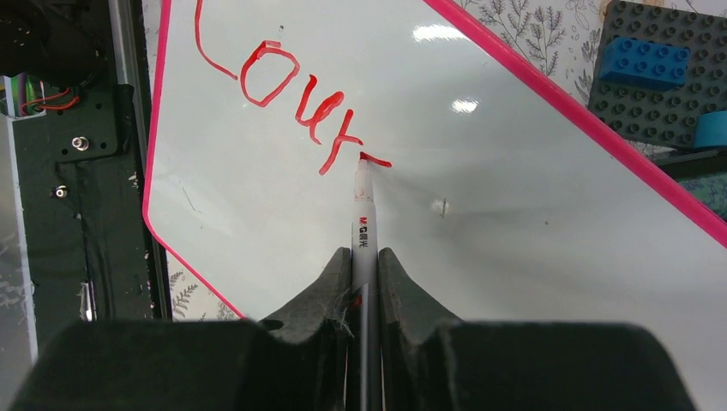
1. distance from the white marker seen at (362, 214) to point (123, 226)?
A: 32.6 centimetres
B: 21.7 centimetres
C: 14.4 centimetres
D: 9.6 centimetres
A
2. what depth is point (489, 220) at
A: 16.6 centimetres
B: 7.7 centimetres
A
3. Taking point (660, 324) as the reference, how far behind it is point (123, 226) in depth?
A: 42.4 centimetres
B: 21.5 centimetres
B
